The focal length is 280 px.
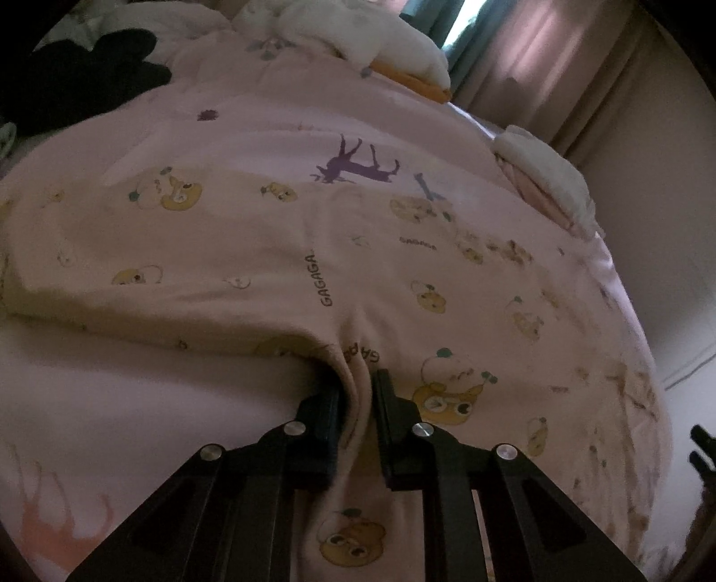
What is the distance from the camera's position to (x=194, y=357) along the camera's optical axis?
0.085 metres

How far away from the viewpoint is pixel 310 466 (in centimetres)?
6.7

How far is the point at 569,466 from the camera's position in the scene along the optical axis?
0.111 meters

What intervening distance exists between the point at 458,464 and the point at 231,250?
0.124 meters

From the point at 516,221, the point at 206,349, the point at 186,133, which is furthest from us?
the point at 516,221

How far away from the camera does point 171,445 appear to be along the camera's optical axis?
0.063 metres

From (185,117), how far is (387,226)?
244 mm

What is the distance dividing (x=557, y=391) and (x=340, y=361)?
157mm

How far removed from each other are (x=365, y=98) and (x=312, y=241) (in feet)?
1.289

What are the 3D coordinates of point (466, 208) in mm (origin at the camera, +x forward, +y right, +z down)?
(285, 124, -110)

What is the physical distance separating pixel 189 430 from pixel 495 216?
0.373 m

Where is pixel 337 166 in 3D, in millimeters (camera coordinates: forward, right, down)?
(229, -19, -126)

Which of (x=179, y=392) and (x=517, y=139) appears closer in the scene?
(x=179, y=392)

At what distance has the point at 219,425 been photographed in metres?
0.075

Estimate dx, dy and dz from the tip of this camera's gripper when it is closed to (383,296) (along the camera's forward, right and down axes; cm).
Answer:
(0.9, 1.3, -3.9)

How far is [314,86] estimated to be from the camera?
1.148 ft

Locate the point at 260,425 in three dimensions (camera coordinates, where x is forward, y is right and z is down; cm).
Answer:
(8.2, -3.3, 4.0)

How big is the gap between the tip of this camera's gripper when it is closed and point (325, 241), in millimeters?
75

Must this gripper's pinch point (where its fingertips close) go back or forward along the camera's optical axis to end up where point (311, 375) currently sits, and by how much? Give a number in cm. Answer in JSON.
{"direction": "back", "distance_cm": 2.8}

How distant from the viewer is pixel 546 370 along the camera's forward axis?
157 mm

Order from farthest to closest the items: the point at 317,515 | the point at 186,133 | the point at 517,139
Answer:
the point at 517,139, the point at 186,133, the point at 317,515

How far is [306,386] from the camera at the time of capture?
9.9cm

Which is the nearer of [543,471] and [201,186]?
[543,471]

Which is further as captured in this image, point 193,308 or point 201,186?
point 201,186

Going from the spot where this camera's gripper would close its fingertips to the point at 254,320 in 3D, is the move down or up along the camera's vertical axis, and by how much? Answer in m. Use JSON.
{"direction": "up", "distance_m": 0.029}

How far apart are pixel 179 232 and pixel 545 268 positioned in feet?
1.210

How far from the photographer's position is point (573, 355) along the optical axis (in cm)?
19.0
